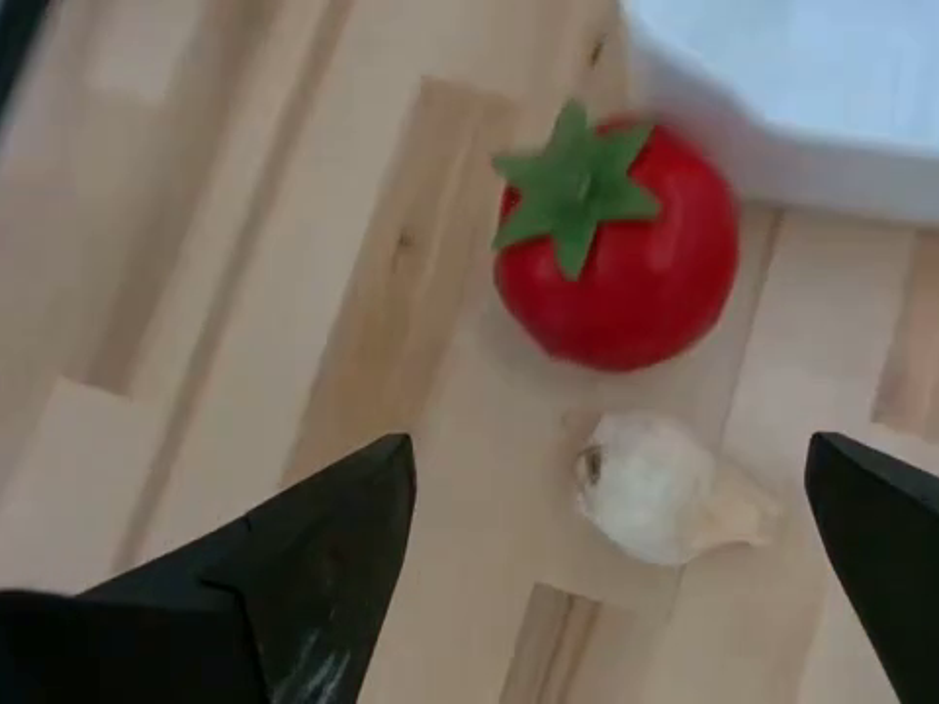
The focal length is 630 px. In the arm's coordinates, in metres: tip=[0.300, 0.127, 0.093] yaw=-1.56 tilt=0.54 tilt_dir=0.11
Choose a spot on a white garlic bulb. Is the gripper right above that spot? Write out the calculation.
White garlic bulb: pixel (670, 487)
Going straight down, the gripper lands at: (605, 465)
Error right in the picture ≈ 0.017 m
Error up in the picture ≈ -0.006 m
Picture right, in the arm's axes = (cos(yaw), sin(yaw)) = (cos(-1.56), sin(-1.56)) = (0.011, -1.000)
Picture up, in the arm's axes = (-sin(yaw), cos(yaw)) = (1.000, 0.011)
Move = error right × picture right + error up × picture up = 0.017 × (0.011, -1.000) + (-0.006) × (1.000, 0.011) = (-0.006, -0.017) m
Target = tip + move = (0.300, 0.127) + (-0.006, -0.017) = (0.294, 0.110) m
Length of the move = √((-0.006)² + (-0.017)²) = 0.018 m
Lined up (within 0.02 m)? 0.018 < 0.02, so yes
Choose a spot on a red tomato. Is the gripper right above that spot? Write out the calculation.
Red tomato: pixel (617, 239)
Going straight down, the gripper lands at: (605, 465)
Error right in the picture ≈ 0.003 m
Error up in the picture ≈ 0.052 m
Picture right, in the arm's axes = (cos(yaw), sin(yaw)) = (cos(-1.56), sin(-1.56)) = (0.011, -1.000)
Picture up, in the arm's axes = (-sin(yaw), cos(yaw)) = (1.000, 0.011)
Move = error right × picture right + error up × picture up = 0.003 × (0.011, -1.000) + 0.052 × (1.000, 0.011) = (0.052, -0.002) m
Target = tip + move = (0.300, 0.127) + (0.052, -0.002) = (0.352, 0.125) m
Length of the move = √(0.052² + (-0.002)²) = 0.052 m
Lined up (within 0.02 m)? 0.052 ≥ 0.02, so no
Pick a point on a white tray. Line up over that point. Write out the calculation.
White tray: pixel (859, 118)
Going straight down, the gripper lands at: (605, 465)
Error right in the picture ≈ 0.087 m
Error up in the picture ≈ 0.115 m
Picture right, in the arm's axes = (cos(yaw), sin(yaw)) = (cos(-1.56), sin(-1.56)) = (0.011, -1.000)
Picture up, in the arm's axes = (-sin(yaw), cos(yaw)) = (1.000, 0.011)
Move = error right × picture right + error up × picture up = 0.087 × (0.011, -1.000) + 0.115 × (1.000, 0.011) = (0.116, -0.086) m
Target = tip + move = (0.300, 0.127) + (0.116, -0.086) = (0.416, 0.041) m
Length of the move = √(0.116² + (-0.086)²) = 0.144 m
Already lined up (within 0.02 m)? 0.144 ≥ 0.02, so no
